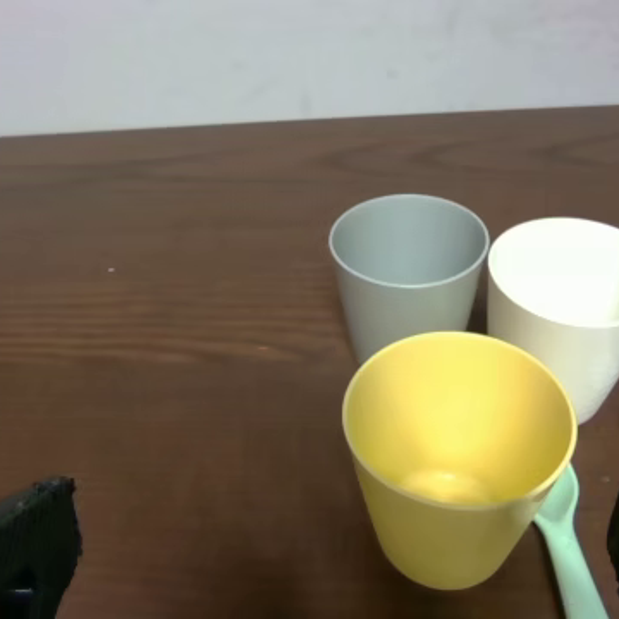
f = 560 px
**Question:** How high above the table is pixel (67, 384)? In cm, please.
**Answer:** 0.0cm

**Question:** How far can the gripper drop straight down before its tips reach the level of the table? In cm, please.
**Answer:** 14.7cm

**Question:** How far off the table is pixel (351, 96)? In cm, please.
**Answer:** 2.2cm

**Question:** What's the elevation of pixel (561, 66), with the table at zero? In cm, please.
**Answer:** 4.3cm

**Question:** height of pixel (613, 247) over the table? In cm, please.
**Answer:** 7.7cm

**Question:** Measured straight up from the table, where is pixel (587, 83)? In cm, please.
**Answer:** 2.5cm

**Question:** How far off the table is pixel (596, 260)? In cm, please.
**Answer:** 6.8cm

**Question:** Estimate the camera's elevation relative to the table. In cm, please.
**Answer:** 23.5cm

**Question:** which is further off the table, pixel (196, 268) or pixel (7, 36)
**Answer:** Pixel (7, 36)

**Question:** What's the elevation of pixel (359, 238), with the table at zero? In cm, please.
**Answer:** 6.5cm

